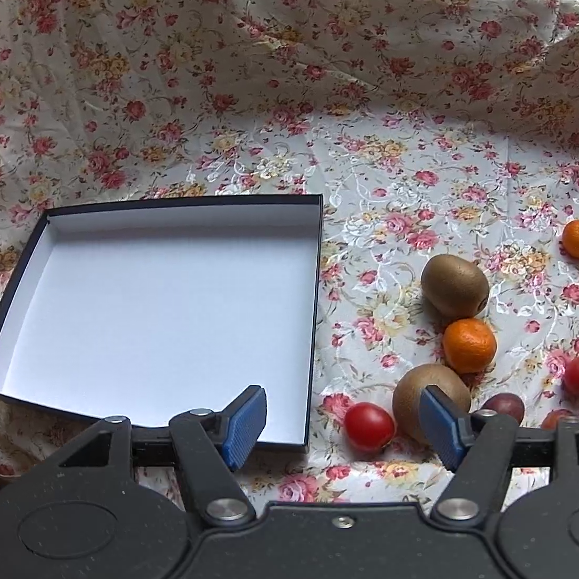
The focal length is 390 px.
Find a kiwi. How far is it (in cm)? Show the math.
Location: (455, 285)
Edges: (431, 259), (478, 312)
Span in pixels = sqrt((478 - 431)^2 + (312 - 259)^2) = 71 px
Actual span ≈ 5.7 cm
Distance = focal length * actual span / span in pixels = 390 * 5.7 / 71 = 31.3 cm
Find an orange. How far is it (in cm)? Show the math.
Location: (470, 344)
Edges: (466, 318), (473, 372)
Span in pixels = sqrt((473 - 466)^2 + (372 - 318)^2) = 54 px
Actual span ≈ 4.2 cm
Distance = focal length * actual span / span in pixels = 390 * 4.2 / 54 = 30.3 cm
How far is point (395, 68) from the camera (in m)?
0.431
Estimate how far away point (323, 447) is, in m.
0.278
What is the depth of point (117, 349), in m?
0.309
